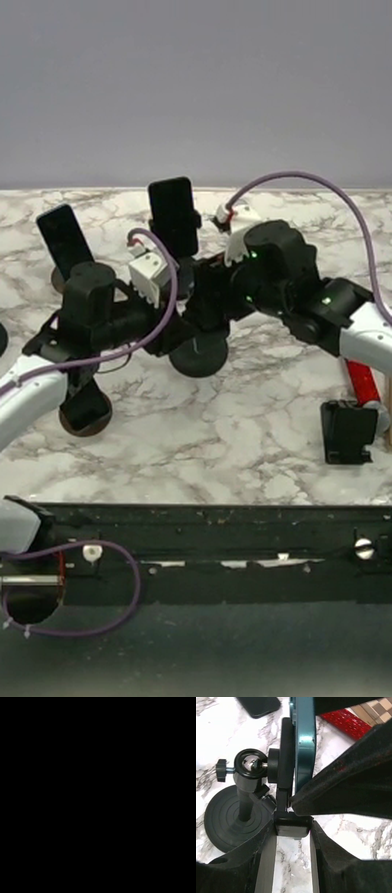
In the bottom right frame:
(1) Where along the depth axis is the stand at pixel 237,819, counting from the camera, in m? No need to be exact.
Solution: 0.29
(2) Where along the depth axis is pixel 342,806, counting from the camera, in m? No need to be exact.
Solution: 0.09
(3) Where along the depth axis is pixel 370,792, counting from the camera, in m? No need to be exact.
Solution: 0.08
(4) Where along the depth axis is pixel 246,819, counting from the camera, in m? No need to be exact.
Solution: 0.28
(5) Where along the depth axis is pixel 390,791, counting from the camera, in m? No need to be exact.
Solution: 0.08
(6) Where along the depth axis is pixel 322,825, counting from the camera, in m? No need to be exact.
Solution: 0.34
